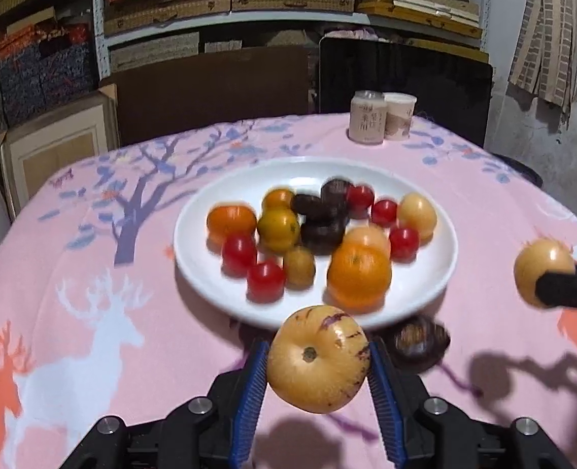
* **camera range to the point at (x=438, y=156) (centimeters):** 49.8
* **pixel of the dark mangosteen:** (x=421, y=343)
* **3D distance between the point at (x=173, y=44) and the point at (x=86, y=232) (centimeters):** 113.9
